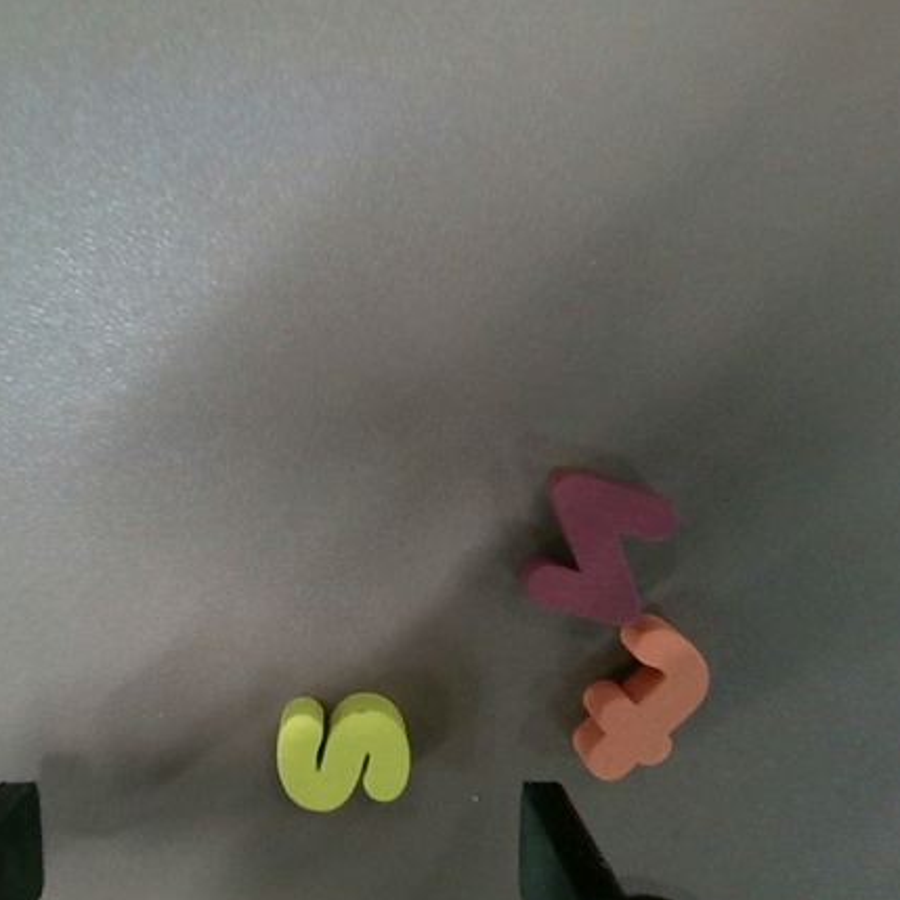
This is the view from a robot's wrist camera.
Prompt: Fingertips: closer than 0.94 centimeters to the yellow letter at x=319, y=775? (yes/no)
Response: No

